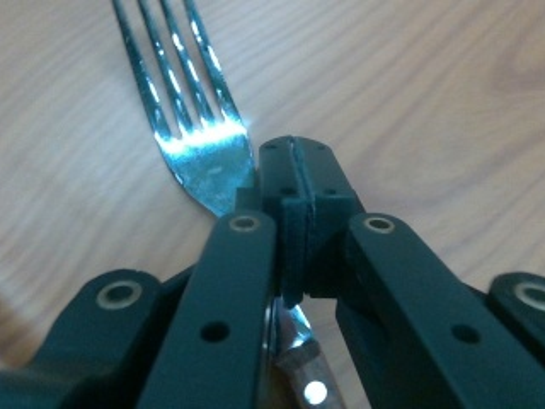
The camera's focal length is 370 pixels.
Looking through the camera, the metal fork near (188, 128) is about 10.3 cm away.
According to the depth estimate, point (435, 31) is 12.3 cm from the camera.
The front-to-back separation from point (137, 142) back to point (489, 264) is 2.4 cm.
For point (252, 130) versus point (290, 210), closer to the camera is point (290, 210).
